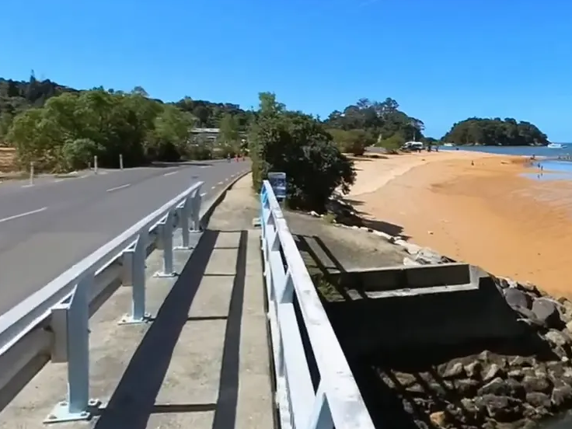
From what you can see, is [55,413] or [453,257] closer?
[55,413]

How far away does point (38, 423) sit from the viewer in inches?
165

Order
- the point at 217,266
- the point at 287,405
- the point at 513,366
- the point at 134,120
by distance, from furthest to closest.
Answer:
the point at 134,120 → the point at 513,366 → the point at 217,266 → the point at 287,405

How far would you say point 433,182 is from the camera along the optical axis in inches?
1938

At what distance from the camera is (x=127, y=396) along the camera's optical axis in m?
4.60

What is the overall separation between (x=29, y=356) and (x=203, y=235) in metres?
8.62

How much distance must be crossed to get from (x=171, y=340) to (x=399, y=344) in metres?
6.70

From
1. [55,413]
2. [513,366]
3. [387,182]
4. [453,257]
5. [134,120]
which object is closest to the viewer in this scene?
[55,413]

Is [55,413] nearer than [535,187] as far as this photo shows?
Yes

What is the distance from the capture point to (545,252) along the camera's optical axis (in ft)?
70.0

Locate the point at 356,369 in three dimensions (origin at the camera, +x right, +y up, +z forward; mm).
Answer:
(1235, -2566, 11220)

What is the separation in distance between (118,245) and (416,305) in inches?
283

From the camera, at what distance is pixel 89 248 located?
35.9 ft

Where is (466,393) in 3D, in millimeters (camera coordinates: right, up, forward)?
(2958, -2881, 10618)

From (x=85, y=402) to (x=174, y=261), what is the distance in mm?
5219

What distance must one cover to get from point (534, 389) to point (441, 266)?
3102 mm

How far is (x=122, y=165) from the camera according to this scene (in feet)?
158

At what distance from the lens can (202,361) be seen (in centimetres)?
528

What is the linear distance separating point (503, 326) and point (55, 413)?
31.4 feet

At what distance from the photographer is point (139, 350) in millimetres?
5545

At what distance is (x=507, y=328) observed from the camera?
12086 mm

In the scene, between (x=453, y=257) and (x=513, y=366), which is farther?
(x=453, y=257)

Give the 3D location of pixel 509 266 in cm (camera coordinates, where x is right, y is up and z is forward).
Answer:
(666, -155, 1899)
